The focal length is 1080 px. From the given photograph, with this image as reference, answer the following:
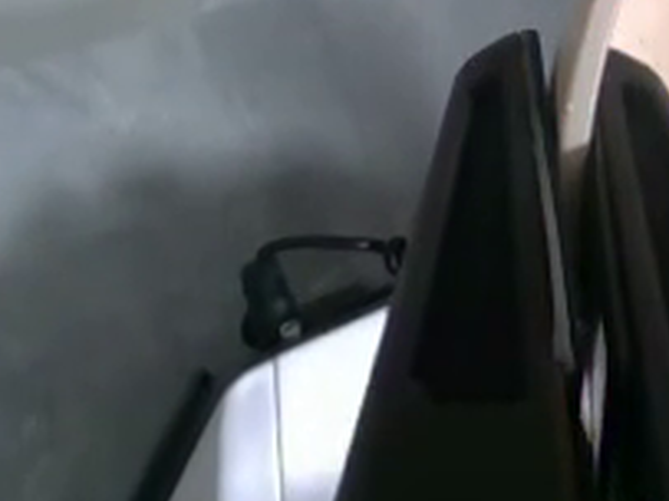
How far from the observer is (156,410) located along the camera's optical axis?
0.79 meters

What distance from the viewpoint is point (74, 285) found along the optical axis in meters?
0.77

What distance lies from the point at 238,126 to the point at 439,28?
0.643ft

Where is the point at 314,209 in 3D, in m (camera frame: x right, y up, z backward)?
(-0.012, 0.033, -0.836)

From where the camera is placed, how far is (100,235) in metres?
0.78

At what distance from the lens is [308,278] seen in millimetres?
614

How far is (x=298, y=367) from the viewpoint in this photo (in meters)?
0.55

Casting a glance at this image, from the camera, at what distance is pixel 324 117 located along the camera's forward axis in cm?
84.2

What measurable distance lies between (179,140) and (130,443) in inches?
8.43

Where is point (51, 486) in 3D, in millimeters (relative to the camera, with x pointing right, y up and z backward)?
(-183, -153, -764)

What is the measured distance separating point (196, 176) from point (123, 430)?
18.3 centimetres

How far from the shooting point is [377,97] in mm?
859

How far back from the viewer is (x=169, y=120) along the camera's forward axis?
798 millimetres

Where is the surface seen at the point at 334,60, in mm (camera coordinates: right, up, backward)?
(2, 151, -847)

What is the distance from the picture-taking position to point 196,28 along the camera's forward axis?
807mm
